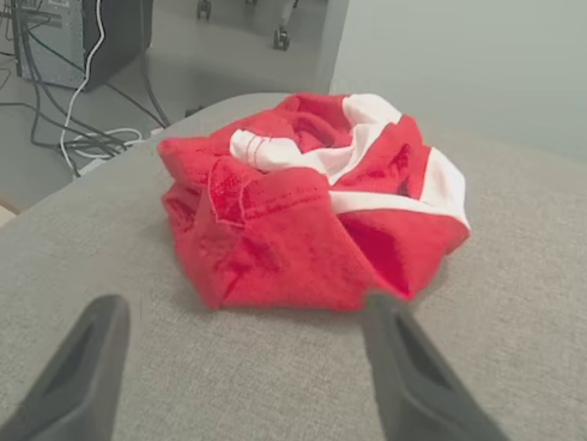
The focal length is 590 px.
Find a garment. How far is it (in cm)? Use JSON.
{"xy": [315, 200], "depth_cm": 26.5}
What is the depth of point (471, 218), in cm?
36.3
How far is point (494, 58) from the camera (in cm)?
77.1
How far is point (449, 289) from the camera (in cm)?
30.3
